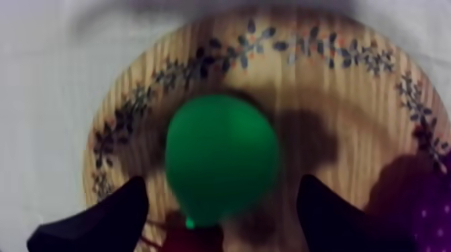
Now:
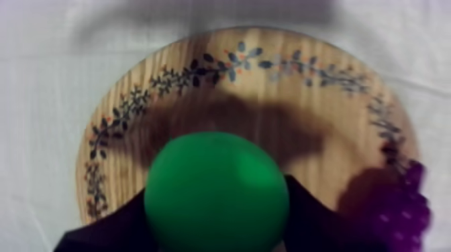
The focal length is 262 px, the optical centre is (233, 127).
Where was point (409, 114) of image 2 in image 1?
[439, 92]
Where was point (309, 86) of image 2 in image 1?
[331, 67]
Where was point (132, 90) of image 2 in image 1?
[134, 87]
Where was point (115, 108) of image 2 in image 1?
[117, 110]
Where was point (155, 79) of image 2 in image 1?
[158, 73]
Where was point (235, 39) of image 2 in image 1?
[244, 19]
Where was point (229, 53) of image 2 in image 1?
[238, 37]
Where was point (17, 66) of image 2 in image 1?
[13, 75]
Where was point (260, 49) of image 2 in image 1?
[272, 29]
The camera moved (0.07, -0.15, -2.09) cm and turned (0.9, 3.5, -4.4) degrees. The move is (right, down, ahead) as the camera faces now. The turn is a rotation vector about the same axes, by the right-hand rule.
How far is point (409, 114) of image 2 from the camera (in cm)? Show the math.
Same point in image 1: (439, 92)
Lens distortion: too large to triangulate
Depth by eye ~ 18.0 cm
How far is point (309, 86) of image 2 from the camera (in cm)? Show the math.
Same point in image 1: (331, 67)
Lens distortion: too large to triangulate
Depth by eye ~ 17.0 cm
